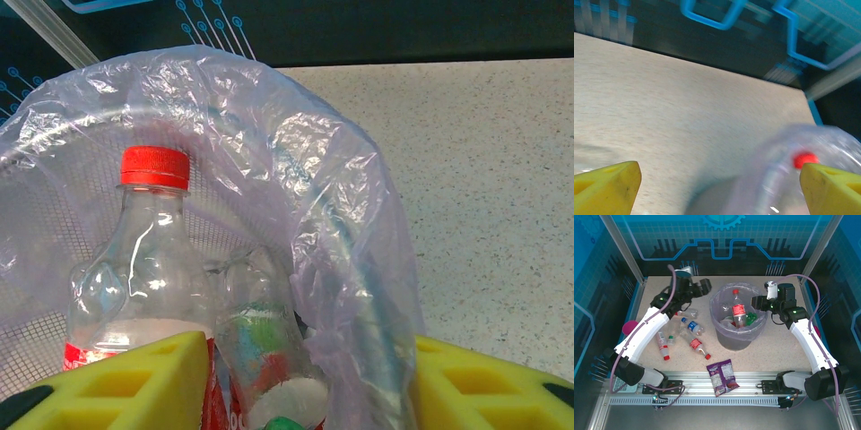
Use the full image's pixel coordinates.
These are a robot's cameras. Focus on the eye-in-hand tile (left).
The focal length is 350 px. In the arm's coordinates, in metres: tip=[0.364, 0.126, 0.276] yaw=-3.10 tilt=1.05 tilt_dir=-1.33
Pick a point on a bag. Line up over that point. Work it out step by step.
Bag: at (350, 215)
Going straight down, the gripper lands at: (392, 409)
Gap right in the picture ≈ 0.021 m (as if seen from straight overhead; perspective puts the point's pixel left of the landing spot)
Gap up in the picture ≈ 0.025 m
Picture right, in the arm's axes = (cos(yaw), sin(yaw)) = (cos(-3.10), sin(-3.10)) = (-0.999, -0.042)
Picture up, in the arm's axes = (-sin(yaw), cos(yaw)) = (0.042, -0.999)
Move = gap right * picture right + gap up * picture up = 0.021 * (-0.999, -0.042) + 0.025 * (0.042, -0.999) = (-0.020, -0.026) m
New position = tip + move = (0.364, 0.126) + (-0.020, -0.026) = (0.344, 0.100) m
Length of the move = sqrt((-0.020)^2 + (-0.026)^2) = 0.033 m
Lined up before the move (within 0.02 m)? 0.033 >= 0.02, so no
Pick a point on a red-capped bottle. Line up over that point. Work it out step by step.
Red-capped bottle: at (143, 260)
Going straight down, the gripper lands at: (392, 409)
Gap right in the picture ≈ -0.079 m
Gap up in the picture ≈ 0.048 m
Picture right, in the arm's axes = (cos(yaw), sin(yaw)) = (cos(-3.10), sin(-3.10)) = (-0.999, -0.042)
Picture up, in the arm's axes = (-sin(yaw), cos(yaw)) = (0.042, -0.999)
Move = gap right * picture right + gap up * picture up = -0.079 * (-0.999, -0.042) + 0.048 * (0.042, -0.999) = (0.081, -0.045) m
New position = tip + move = (0.364, 0.126) + (0.081, -0.045) = (0.445, 0.081) m
Length of the move = sqrt(0.081^2 + (-0.045)^2) = 0.093 m
Lined up before the move (within 0.02 m)? 0.093 >= 0.02, so no
